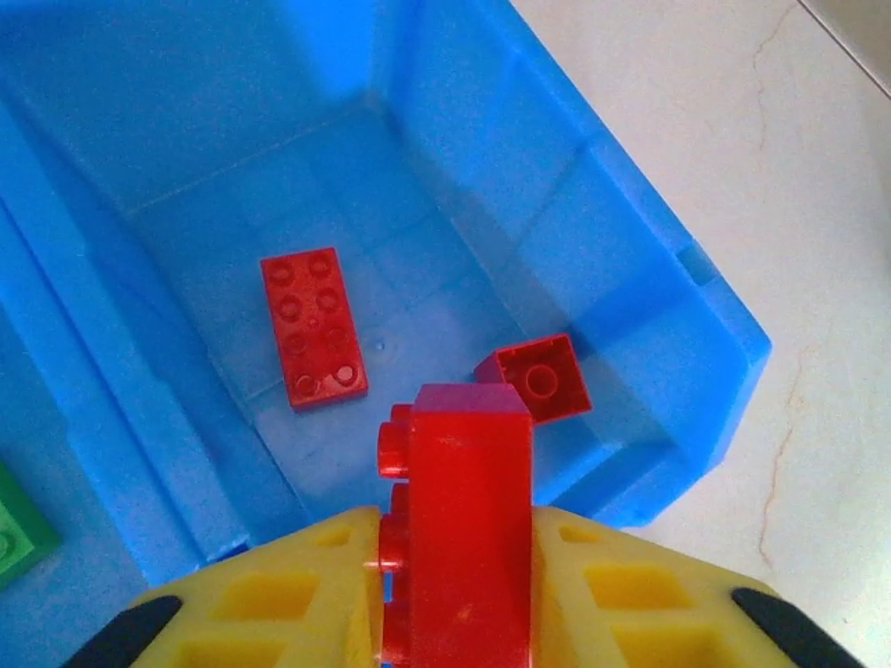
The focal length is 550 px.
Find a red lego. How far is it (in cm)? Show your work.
Position in the image: (320, 354)
Edge pixels: (299, 253), (330, 402)
Size in the image = √((330 − 299)² + (402 − 253)²) = 152 px
Actual size ≈ 6.4 cm
Depth = focal length × actual size ÷ size in the image = 550 × 6.4 ÷ 152 = 23.2 cm
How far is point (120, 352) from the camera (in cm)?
12.5
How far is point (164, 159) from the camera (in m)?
0.228
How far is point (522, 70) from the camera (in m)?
0.170
